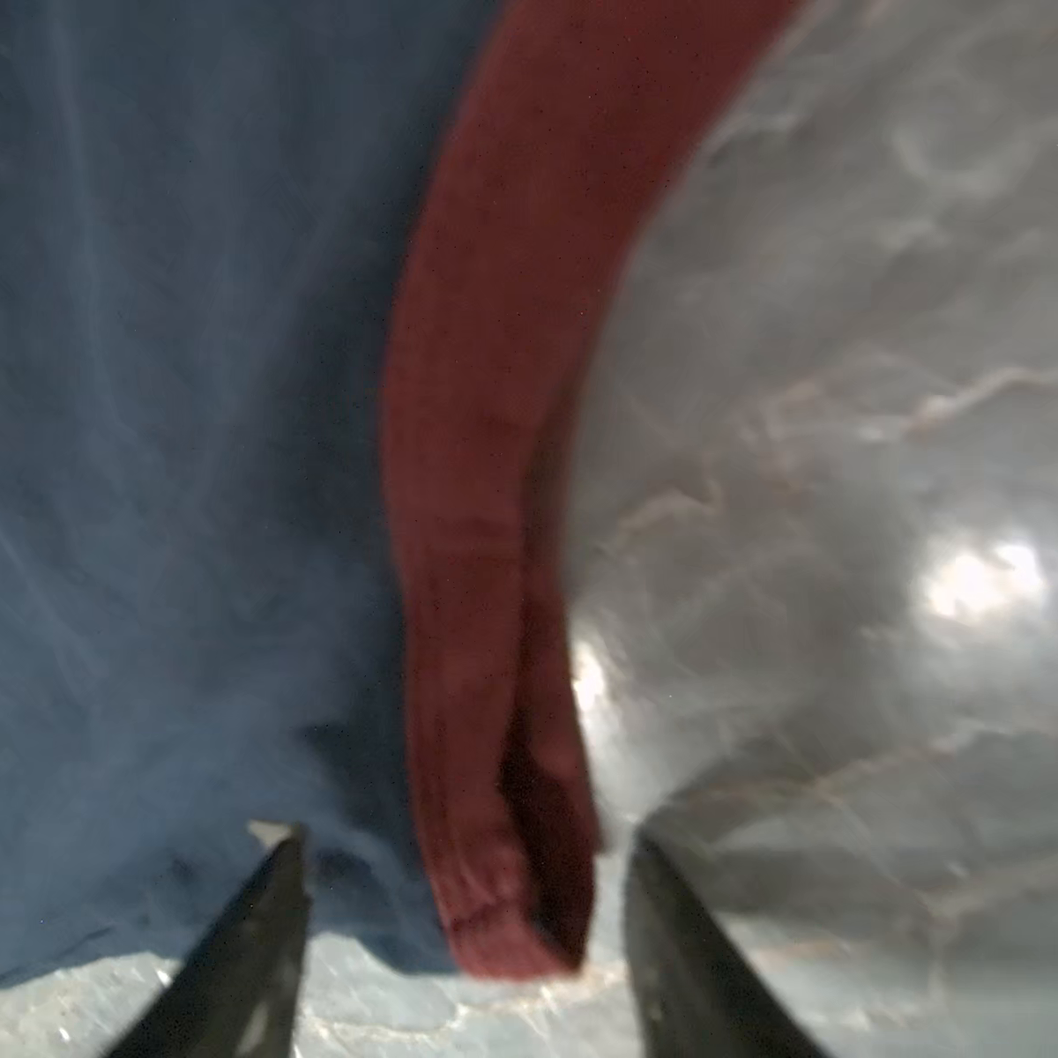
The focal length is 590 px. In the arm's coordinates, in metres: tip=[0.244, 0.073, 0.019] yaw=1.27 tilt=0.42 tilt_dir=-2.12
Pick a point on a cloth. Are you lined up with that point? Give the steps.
Cloth: at (42, 409)
Where the gripper would land: (464, 866)
Error right in the image ~ -0.076 m
Error up in the image ~ 0.062 m
Image right, in the arm's axes = (cos(yaw), sin(yaw)) = (cos(1.27), sin(1.27)) = (0.296, 0.955)
Image up, in the arm's axes = (-sin(yaw), cos(yaw)) = (-0.955, 0.296)
Move = error right * image right + error up * image up = -0.076 * (0.296, 0.955) + 0.062 * (-0.955, 0.296) = (-0.082, -0.054) m
New position = tip + move = (0.244, 0.073) + (-0.082, -0.054) = (0.162, 0.019) m
Length of the move = sqrt((-0.082)**2 + (-0.054)**2) = 0.098 m
Lined up (within 0.02 m)? 0.098 >= 0.02, so no
